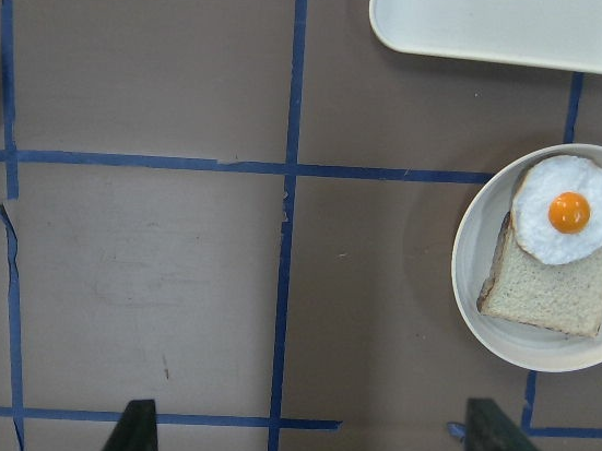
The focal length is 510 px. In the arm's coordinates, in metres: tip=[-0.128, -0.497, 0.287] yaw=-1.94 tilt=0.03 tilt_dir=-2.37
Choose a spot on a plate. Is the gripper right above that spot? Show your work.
Plate: pixel (534, 348)
Spot straight below the gripper: (275, 254)
Error right in the picture ≈ 0.231 m
Error up in the picture ≈ -0.090 m
Picture right, in the arm's axes = (cos(yaw), sin(yaw)) = (cos(-1.94), sin(-1.94)) = (-0.361, -0.933)
Picture up, in the arm's axes = (-sin(yaw), cos(yaw)) = (0.933, -0.361)
Move = error right * picture right + error up * picture up = 0.231 * (-0.361, -0.933) + (-0.090) * (0.933, -0.361) = (-0.167, -0.183) m
Goal = tip + move = (-0.128, -0.497) + (-0.167, -0.183) = (-0.295, -0.680) m
Length of the move = sqrt((-0.167)^2 + (-0.183)^2) = 0.248 m
Lined up (within 0.02 m)? 0.248 >= 0.02, so no
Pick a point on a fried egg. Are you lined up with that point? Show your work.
Fried egg: pixel (564, 198)
Spot straight below the gripper: (275, 254)
Error right in the picture ≈ 0.237 m
Error up in the picture ≈ 0.046 m
Picture right, in the arm's axes = (cos(yaw), sin(yaw)) = (cos(-1.94), sin(-1.94)) = (-0.361, -0.933)
Picture up, in the arm's axes = (-sin(yaw), cos(yaw)) = (0.933, -0.361)
Move = error right * picture right + error up * picture up = 0.237 * (-0.361, -0.933) + 0.046 * (0.933, -0.361) = (-0.043, -0.238) m
Goal = tip + move = (-0.128, -0.497) + (-0.043, -0.238) = (-0.171, -0.735) m
Length of the move = sqrt((-0.043)^2 + (-0.238)^2) = 0.242 m
Lined up (within 0.02 m)? 0.242 >= 0.02, so no
